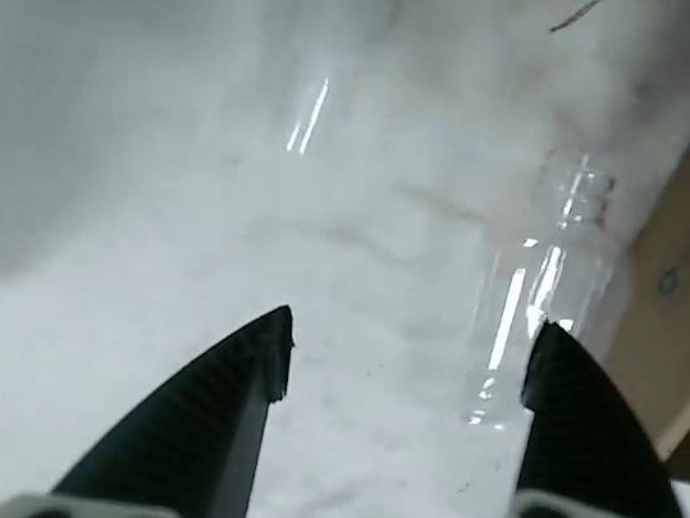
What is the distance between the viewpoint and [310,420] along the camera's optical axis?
0.217 metres

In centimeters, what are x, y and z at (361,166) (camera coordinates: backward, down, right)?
(-17.3, -2.8, 0.5)

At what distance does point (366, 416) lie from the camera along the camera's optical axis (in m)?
0.216

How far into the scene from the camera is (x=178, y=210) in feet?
0.598

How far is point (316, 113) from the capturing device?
0.550ft

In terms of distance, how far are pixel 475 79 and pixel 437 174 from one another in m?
0.029

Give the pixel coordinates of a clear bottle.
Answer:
(540, 299)

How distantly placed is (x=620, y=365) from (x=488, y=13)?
4.54 inches

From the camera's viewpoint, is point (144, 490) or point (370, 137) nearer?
point (144, 490)

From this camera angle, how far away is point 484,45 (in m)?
0.163

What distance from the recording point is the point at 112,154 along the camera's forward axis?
17.5 cm

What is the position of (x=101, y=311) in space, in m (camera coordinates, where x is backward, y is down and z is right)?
(-0.200, 0.018, -0.085)

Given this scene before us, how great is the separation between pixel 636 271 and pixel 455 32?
9.6cm

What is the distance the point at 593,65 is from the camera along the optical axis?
0.535ft

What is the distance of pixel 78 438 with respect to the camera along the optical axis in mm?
227

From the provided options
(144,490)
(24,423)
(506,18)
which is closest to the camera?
(144,490)

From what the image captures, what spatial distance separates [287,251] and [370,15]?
74 mm
